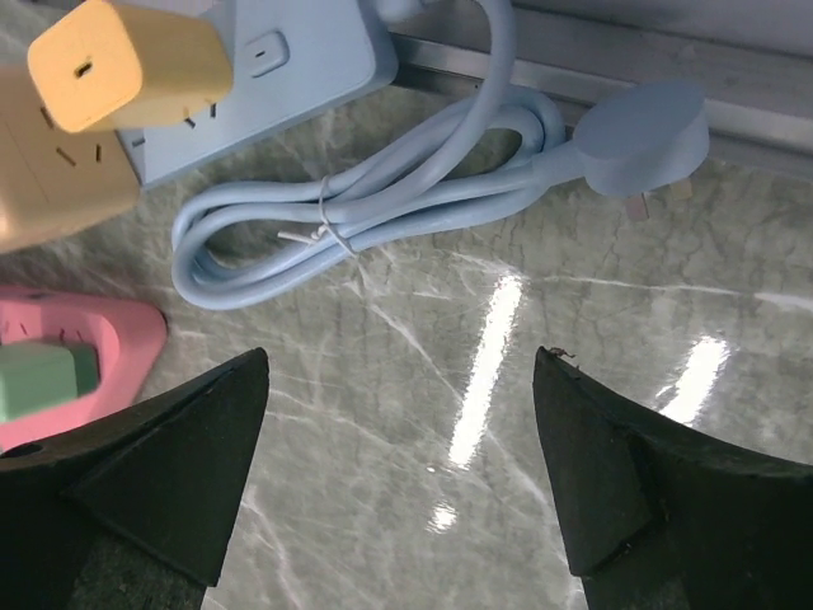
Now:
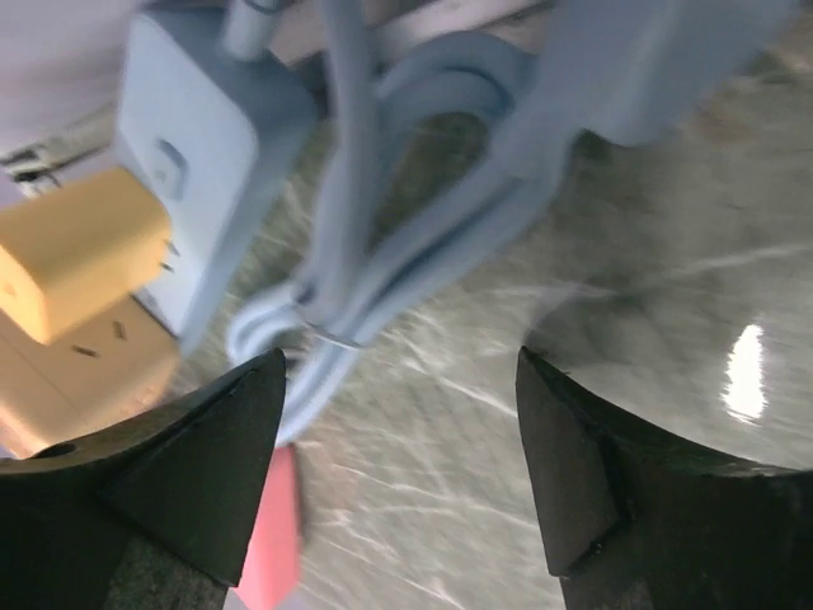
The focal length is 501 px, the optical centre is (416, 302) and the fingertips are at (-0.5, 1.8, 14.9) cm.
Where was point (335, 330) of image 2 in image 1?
[342, 232]
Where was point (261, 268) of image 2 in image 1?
[252, 162]
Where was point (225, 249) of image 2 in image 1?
[261, 134]
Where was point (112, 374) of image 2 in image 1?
[83, 189]
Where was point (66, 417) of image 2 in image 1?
[37, 207]
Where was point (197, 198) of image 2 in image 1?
[280, 87]
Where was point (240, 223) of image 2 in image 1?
[293, 120]
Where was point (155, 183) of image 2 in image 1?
[240, 55]
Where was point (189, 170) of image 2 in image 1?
[287, 62]
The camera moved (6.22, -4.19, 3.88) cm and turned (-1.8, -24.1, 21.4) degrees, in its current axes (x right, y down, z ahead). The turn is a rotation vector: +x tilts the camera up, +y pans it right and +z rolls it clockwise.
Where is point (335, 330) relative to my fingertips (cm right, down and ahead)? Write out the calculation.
Match in image 1: (342, 232)
Lens distortion: small
Corrected for the turn = (342, 232) rotated by (1.8, 24.1, -21.4) degrees = (527, 207)
Parallax in x = 527 − 335 = 192 px
Pixels from centre = 527 − 416 = 111 px
Depth = (focal length × move right − pixels from centre × move ahead) ÷ parallax = (501 × 6.22 − 111 × 3.88) ÷ 192 = (3116.22 − 430.68) ÷ 192 = 2685.54 ÷ 192 = 14.0 cm
Right of the camera = (x − centre x) × depth ÷ focal length = (335 − 416) × 14.0 ÷ 501 = -2.3 cm
Down from the camera = (y − centre y) × depth ÷ focal length = (330 − 302) × 14.0 ÷ 501 = 0.8 cm
From the fingertips = (right, down, depth) − fingertips = (-2.3, 0.8, 14.0) − (-0.5, 1.8, 14.9) = (-1.8, -1.0, -0.9) cm
Would closing now pinch that exact spot? maybe
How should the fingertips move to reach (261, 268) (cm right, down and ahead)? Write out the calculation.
Match in image 1: (252, 162)
Lens distortion: small
Corrected for the turn = (252, 162) rotated by (1.8, 24.1, -21.4) degrees = (423, 182)
Parallax in x = 423 − 261 = 162 px
Pixels from centre = 423 − 416 = 7 px
Depth = (focal length × move right − pixels from centre × move ahead) ÷ parallax = (501 × 6.22 − 7 × 3.88) ÷ 162 = (3116.22 − 27.16) ÷ 162 = 3089.06 ÷ 162 = 19.1 cm
Right of the camera = (x − centre x) × depth ÷ focal length = (261 − 416) × 19.1 ÷ 501 = -5.9 cm
Down from the camera = (y − centre y) × depth ÷ focal length = (268 − 302) × 19.1 ÷ 501 = -1.3 cm
From the fingertips = (right, down, depth) − fingertips = (-5.9, -1.3, 19.1) − (-0.5, 1.8, 14.9) = (-5.4, -3.1, 4.2) cm
Would closing now pinch that exact spot? no
